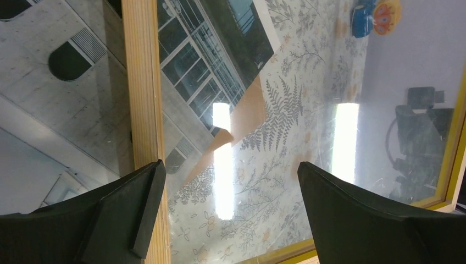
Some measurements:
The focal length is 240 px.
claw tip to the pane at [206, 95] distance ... 7.9 cm.
